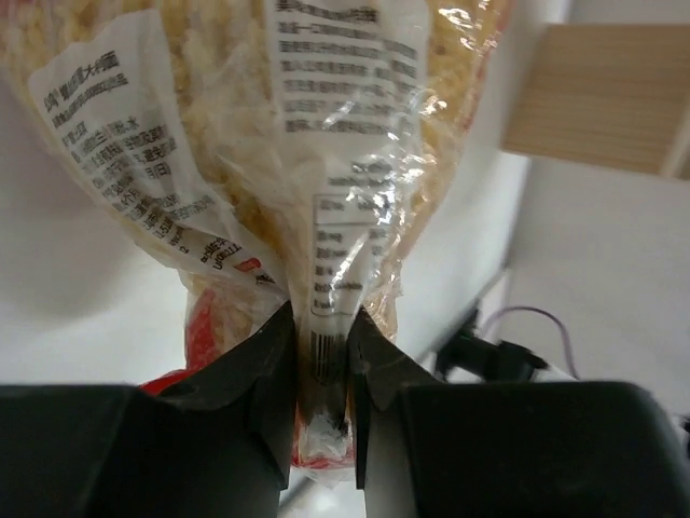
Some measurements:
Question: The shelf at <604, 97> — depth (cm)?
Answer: 55.4 centimeters.

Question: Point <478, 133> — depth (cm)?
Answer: 55.6 centimeters.

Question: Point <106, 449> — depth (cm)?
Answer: 3.1 centimeters.

